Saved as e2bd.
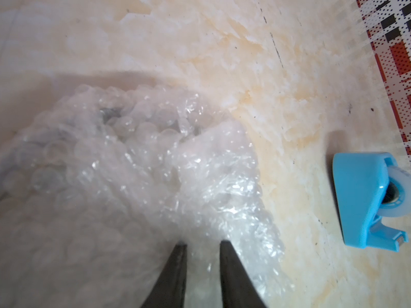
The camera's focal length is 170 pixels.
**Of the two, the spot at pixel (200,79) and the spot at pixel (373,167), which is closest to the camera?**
spot at pixel (200,79)

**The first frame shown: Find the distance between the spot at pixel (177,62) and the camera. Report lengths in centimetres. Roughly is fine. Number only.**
13

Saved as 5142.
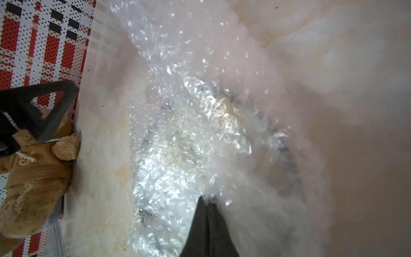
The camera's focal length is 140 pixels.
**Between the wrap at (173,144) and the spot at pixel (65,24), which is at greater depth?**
spot at pixel (65,24)

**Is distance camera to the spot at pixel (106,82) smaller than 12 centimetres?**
no

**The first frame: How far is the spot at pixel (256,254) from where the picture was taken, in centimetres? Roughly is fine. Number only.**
10

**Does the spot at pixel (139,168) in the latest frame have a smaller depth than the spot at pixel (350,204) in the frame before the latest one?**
yes

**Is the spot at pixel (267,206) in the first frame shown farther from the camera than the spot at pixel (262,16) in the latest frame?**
yes

